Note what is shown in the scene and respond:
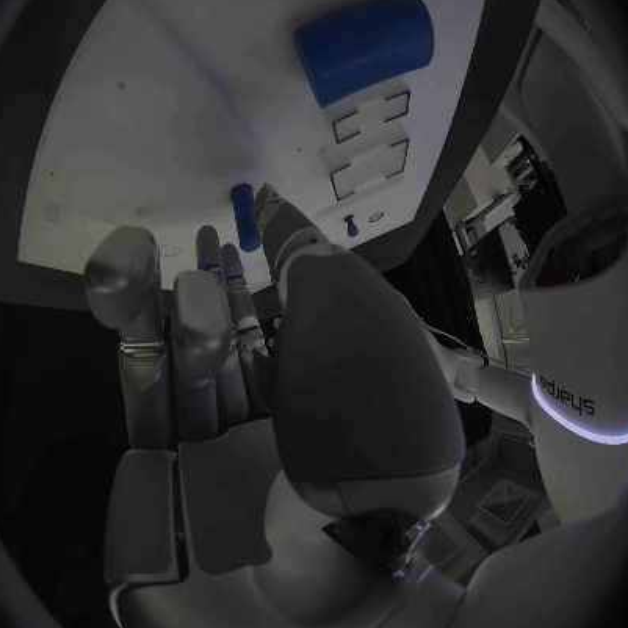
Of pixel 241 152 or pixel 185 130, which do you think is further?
pixel 241 152

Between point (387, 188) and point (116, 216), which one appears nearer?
point (116, 216)

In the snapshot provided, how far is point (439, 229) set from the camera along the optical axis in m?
1.297

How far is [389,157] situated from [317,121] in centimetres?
6.5

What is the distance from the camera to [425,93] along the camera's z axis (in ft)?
0.368

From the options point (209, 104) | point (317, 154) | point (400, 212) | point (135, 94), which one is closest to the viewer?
point (135, 94)

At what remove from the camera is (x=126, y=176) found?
3.03 inches

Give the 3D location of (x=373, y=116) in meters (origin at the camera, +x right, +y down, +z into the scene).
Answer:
(0.042, -0.102, 0.112)

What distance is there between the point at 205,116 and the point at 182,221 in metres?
0.083

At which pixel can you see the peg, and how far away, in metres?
(246, 212), 0.130 metres

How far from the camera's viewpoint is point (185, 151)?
3.44 inches

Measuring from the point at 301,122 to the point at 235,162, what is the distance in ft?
0.155

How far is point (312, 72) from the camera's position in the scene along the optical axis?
0.208ft

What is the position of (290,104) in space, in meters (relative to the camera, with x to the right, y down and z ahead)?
(-0.011, -0.097, 0.098)

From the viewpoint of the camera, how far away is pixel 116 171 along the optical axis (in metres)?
0.071

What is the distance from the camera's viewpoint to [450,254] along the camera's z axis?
127.4 cm

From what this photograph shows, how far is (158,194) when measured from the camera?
10.3 centimetres

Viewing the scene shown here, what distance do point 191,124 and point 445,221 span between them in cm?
160.4
